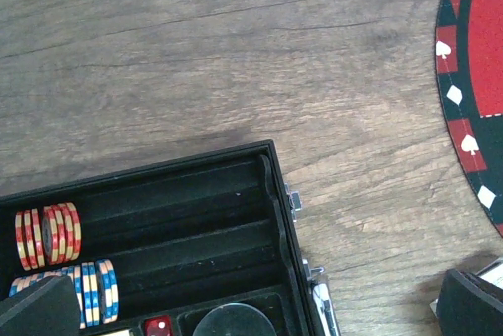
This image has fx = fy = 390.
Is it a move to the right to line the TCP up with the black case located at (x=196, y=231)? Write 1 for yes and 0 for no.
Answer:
0
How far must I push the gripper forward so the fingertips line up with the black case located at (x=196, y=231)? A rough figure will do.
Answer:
16 centimetres in the pointing direction.
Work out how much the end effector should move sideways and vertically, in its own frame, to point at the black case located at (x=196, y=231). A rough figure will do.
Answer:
You'd move 4 centimetres to the left and 10 centimetres down.
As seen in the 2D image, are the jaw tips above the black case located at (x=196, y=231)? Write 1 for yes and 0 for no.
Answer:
0.
